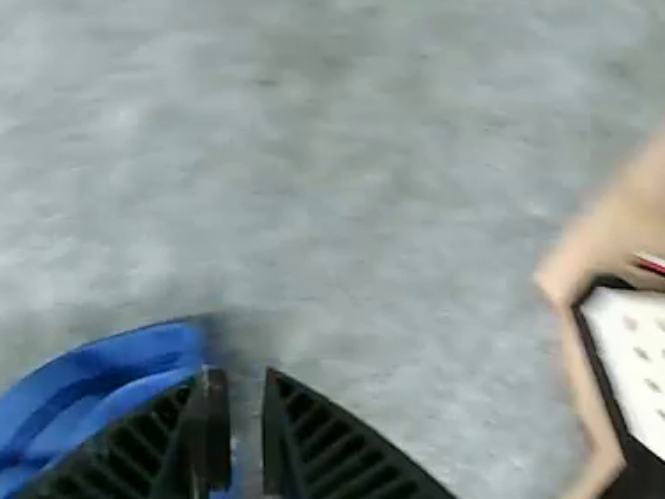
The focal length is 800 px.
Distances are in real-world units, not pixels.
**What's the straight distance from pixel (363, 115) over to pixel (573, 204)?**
7.1 centimetres

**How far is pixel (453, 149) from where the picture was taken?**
25.7 centimetres

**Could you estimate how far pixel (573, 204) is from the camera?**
26.1 centimetres

